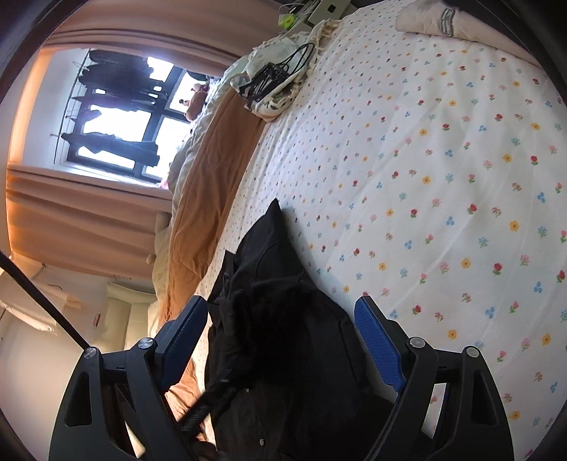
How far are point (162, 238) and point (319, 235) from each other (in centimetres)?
138.3

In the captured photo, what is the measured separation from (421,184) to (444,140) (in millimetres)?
49

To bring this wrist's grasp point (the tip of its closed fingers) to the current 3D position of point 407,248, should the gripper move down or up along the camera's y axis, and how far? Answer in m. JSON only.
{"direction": "up", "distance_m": 0.032}

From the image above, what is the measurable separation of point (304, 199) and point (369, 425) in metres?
0.314

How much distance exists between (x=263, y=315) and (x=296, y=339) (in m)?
0.061

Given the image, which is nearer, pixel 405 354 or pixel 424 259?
pixel 405 354

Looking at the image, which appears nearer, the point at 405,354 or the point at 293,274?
the point at 405,354

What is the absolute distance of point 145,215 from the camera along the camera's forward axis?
1.375 metres

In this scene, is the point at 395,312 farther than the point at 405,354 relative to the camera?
Yes

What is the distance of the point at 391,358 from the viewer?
6.9 cm

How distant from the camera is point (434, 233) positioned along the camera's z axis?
0.150m

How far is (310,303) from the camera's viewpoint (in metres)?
0.244

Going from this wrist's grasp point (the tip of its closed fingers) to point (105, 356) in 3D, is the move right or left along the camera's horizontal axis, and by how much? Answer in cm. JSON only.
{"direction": "left", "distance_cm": 7.1}

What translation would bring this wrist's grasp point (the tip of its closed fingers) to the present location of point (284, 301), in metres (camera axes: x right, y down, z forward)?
(0.005, 0.034, 0.138)

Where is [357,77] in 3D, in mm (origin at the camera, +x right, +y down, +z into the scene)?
(127, -271, 273)

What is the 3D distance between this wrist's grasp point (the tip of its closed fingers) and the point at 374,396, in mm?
112

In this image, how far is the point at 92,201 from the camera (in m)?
1.129

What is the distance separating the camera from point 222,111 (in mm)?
613

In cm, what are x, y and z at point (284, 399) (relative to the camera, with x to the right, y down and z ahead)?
(0.7, 19.8, 23.7)

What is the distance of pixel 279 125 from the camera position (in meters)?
0.510

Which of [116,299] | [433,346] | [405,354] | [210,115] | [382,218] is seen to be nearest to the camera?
[405,354]

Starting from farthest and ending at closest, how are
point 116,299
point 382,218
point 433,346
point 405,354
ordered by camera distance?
point 116,299
point 382,218
point 433,346
point 405,354

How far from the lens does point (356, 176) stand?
25.1cm

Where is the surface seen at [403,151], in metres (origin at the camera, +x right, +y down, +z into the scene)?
(0.127, -0.095, 0.189)

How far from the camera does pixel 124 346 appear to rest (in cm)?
116.3

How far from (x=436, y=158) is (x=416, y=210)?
2.10 inches

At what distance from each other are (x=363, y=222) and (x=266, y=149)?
408 millimetres
